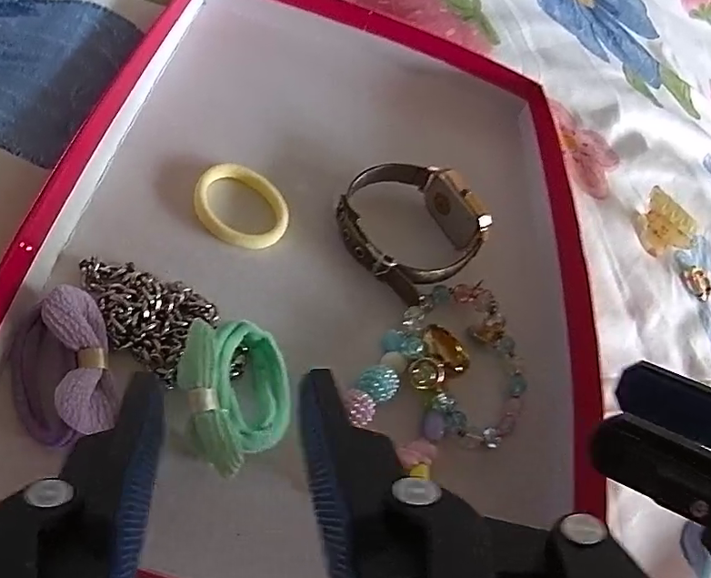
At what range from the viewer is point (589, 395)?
0.684ft

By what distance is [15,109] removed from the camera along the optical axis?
0.602 ft

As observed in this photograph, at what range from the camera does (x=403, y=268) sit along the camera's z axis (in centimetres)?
22.4

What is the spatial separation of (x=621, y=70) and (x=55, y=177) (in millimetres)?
500

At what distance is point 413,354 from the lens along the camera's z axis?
20.3 cm

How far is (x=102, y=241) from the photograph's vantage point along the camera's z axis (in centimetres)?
18.8

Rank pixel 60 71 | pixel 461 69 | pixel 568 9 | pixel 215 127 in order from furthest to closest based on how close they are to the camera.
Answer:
pixel 568 9 → pixel 461 69 → pixel 215 127 → pixel 60 71

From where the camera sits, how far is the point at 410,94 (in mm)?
298

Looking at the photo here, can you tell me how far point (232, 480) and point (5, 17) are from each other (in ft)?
0.74

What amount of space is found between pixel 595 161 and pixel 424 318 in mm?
214

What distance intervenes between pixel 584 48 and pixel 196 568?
482 mm

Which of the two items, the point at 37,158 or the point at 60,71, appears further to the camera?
the point at 60,71

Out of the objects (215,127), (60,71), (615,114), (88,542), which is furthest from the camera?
(615,114)

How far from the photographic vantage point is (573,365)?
22.4 cm

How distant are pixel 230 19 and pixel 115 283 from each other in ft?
0.58

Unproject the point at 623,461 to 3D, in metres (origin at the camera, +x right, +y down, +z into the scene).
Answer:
(0.077, 0.048, 0.140)

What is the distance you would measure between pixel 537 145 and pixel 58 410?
27.4 centimetres

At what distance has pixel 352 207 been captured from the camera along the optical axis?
0.792ft

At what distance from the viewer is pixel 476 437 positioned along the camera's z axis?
0.20 m

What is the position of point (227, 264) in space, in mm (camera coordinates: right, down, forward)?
(-47, -9, 205)

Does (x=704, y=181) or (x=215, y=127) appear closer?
(x=215, y=127)

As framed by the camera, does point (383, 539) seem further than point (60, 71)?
No

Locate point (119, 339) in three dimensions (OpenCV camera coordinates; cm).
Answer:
(-7.5, 1.7, 17.0)
